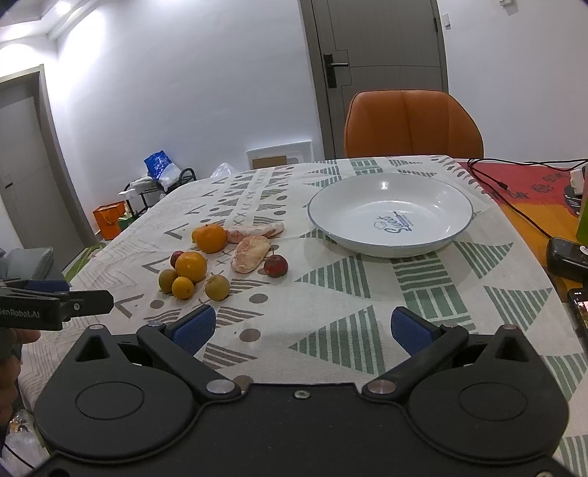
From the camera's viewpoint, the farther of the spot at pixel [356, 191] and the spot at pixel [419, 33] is the spot at pixel [419, 33].
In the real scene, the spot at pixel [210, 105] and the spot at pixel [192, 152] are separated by thirty-nine centimetres, point to point.
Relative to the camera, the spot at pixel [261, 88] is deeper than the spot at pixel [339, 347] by one hundred thirty-nine centimetres.
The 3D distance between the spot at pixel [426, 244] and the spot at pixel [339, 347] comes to twelve centimetres.
